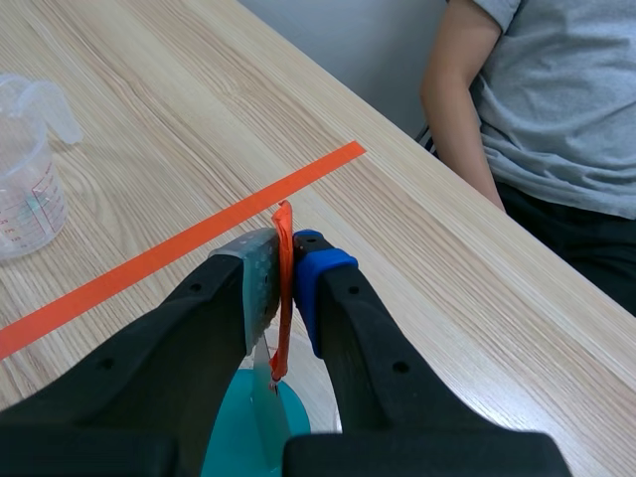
> Report the depth value at the surface at (210, 183).
About 357 millimetres from the camera.
> Could you check which is nearer to the camera, the surface at (314, 237) or the surface at (412, 270)?
Looks like the surface at (314, 237).
> What's the range from the camera to the surface at (30, 249)?
277 millimetres.
> The surface at (521, 313) vs the surface at (104, 448): is the first one farther from the camera? (yes/no)
Yes.
> How far away does the surface at (271, 246) sit from the point where this was shot?
Roughly 116 millimetres.
